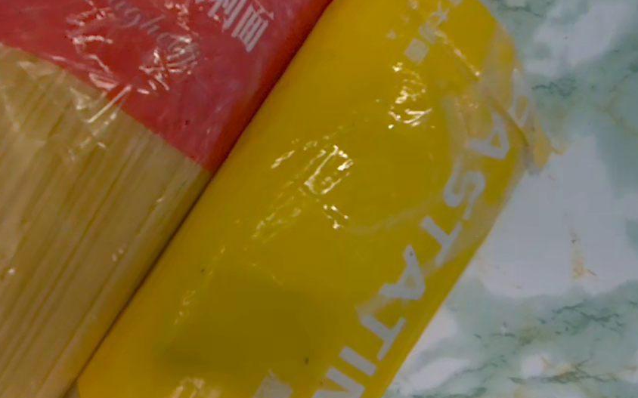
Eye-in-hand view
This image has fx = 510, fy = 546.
Okay, the point at (562, 60) versus the point at (32, 41): which one's closer to the camera? Answer in JSON.
Answer: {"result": "point at (32, 41)"}
In this picture, how far from the camera is the point at (609, 9) (cm)? Answer in JSON.
Answer: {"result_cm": 18.7}
depth from camera for the point at (29, 121)
In cm, please. Answer in JSON.
Answer: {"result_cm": 10.8}
Out of the point at (502, 134) and the point at (223, 379), which is closer in? Answer in JSON.
Answer: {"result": "point at (223, 379)"}
So how far away from us is the point at (63, 142) in this picture (cm)? Answer in JSON.
Answer: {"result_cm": 11.1}
